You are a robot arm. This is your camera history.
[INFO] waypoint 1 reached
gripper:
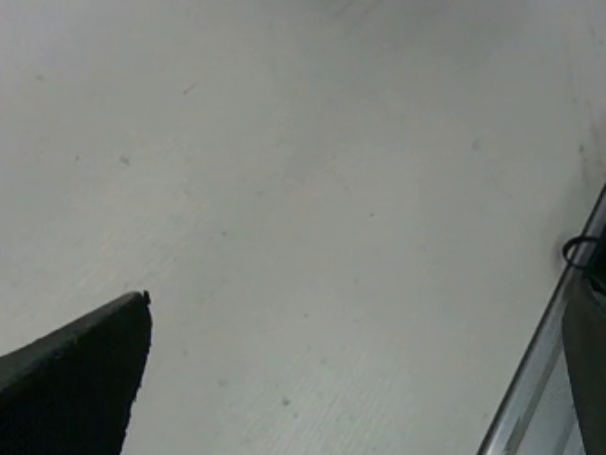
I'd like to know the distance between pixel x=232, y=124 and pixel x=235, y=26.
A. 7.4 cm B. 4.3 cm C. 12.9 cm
A
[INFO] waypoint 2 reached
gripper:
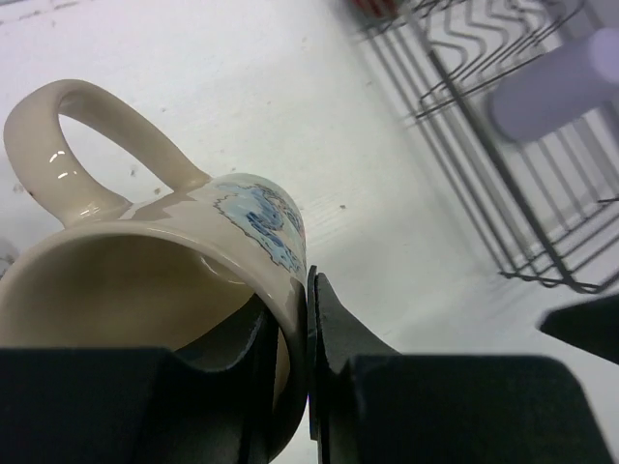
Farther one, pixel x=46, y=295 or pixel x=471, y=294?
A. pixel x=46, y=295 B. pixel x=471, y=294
B
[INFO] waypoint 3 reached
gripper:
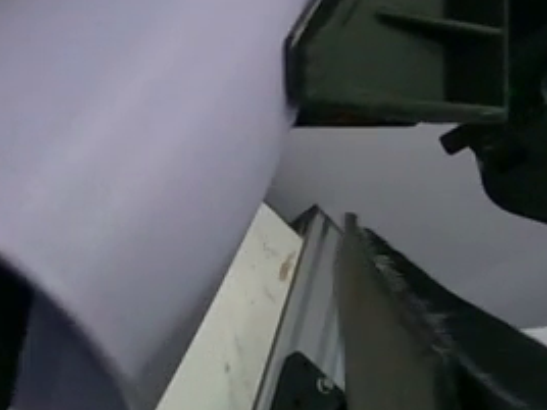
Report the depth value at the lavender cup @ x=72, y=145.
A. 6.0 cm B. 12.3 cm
B
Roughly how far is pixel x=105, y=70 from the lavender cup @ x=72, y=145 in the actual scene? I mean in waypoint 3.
1.7 cm
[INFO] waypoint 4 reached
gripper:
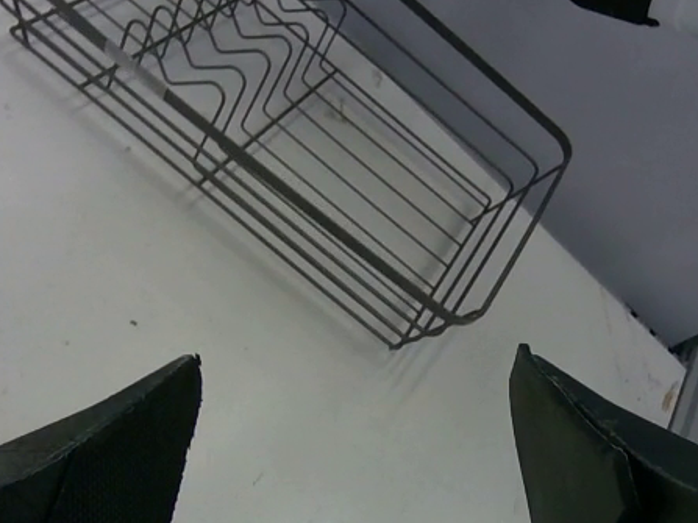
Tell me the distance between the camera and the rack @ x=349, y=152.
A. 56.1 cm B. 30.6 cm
A
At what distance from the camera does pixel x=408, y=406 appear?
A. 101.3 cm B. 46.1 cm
B
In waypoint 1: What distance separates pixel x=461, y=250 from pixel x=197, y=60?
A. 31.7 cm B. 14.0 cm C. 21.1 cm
C
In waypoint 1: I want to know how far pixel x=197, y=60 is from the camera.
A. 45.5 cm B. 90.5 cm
A
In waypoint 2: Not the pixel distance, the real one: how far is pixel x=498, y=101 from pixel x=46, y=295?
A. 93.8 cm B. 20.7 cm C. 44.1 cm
C
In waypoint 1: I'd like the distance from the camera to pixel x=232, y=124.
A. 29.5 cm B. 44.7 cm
B
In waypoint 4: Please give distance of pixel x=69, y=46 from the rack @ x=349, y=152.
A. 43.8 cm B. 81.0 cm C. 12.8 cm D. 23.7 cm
D
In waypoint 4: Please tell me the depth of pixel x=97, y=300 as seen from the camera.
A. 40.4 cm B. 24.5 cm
A
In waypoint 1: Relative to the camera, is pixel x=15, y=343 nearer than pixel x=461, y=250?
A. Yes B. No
A
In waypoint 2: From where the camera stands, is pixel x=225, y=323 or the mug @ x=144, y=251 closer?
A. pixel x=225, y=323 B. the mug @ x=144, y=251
A
